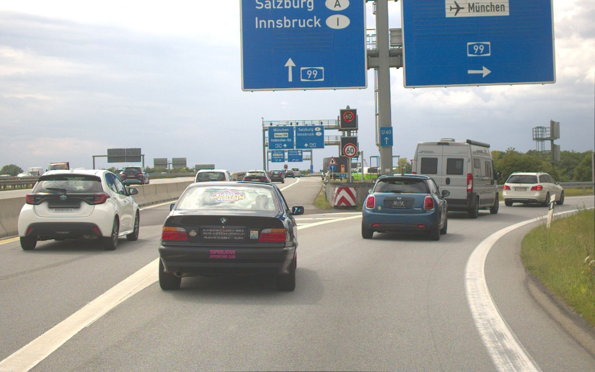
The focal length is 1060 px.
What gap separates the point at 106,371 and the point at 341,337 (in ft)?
8.18

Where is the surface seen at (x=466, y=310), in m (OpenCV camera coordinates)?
(1.85, 1.38, 11.49)

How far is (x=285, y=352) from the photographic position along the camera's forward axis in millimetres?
8838

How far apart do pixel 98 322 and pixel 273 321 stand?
5.72ft

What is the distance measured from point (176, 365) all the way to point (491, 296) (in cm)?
564

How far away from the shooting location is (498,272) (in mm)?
16069

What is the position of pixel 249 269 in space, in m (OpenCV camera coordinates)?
(-0.52, 0.98, 12.03)

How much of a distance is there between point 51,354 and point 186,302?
11.5 feet

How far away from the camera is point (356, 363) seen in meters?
8.42

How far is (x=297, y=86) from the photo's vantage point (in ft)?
159

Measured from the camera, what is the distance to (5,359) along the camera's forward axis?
331 inches

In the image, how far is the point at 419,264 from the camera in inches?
678

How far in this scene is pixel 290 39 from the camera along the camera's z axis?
4854cm

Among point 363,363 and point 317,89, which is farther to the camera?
point 317,89

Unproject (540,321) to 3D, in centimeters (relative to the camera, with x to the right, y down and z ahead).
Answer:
(248, 139, 1073)

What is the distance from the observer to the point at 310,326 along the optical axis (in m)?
10.3

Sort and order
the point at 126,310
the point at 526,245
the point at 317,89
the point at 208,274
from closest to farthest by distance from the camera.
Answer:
the point at 126,310 → the point at 208,274 → the point at 526,245 → the point at 317,89

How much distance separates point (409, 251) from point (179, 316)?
9933mm

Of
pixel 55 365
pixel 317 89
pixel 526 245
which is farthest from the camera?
pixel 317 89

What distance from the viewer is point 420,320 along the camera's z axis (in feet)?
36.0

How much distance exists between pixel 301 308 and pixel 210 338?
86.6 inches

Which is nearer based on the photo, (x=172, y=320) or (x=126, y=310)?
(x=172, y=320)
